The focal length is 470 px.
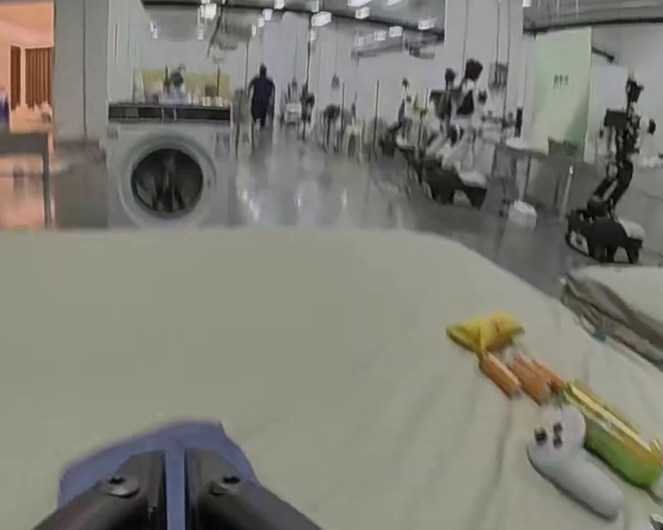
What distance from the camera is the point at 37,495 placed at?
29.2cm

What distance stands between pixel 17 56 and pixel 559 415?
25.924 feet

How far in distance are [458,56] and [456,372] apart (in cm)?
720.0

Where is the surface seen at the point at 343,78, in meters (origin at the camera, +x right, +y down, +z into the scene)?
(0.341, -3.257, 7.918)

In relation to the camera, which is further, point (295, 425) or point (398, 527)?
point (295, 425)

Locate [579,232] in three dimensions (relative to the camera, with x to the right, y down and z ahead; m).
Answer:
(2.239, -0.259, 3.868)

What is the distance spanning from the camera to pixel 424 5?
26.988ft

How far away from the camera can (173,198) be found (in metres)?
2.184

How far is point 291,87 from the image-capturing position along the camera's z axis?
7705 mm

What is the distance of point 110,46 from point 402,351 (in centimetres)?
694.3

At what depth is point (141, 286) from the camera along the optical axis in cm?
70.0

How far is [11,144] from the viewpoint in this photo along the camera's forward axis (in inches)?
64.26

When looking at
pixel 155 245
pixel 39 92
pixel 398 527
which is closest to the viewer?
pixel 398 527

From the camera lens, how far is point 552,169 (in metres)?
5.649

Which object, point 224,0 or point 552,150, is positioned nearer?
point 552,150

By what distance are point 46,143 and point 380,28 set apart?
7.581 meters

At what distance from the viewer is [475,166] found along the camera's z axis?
5.734 meters

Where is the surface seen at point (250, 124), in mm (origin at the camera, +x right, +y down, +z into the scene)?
(-1280, -2361, 7518)

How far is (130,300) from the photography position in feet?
2.127

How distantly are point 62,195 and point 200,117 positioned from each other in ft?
8.307

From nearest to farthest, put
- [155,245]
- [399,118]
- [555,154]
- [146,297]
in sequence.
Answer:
[146,297] < [155,245] < [555,154] < [399,118]

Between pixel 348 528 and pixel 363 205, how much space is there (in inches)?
167.99
